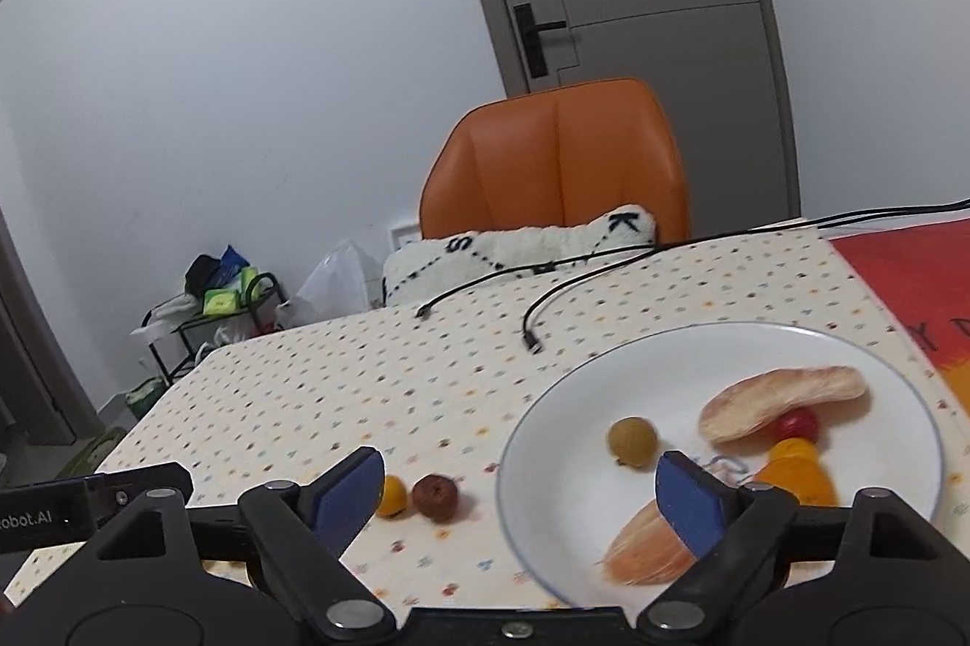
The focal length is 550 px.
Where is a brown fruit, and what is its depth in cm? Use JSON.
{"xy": [434, 495], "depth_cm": 28.0}
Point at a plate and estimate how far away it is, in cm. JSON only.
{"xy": [564, 495], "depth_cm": 26.2}
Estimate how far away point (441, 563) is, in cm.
25.7
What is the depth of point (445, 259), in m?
0.880
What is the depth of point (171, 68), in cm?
158.2
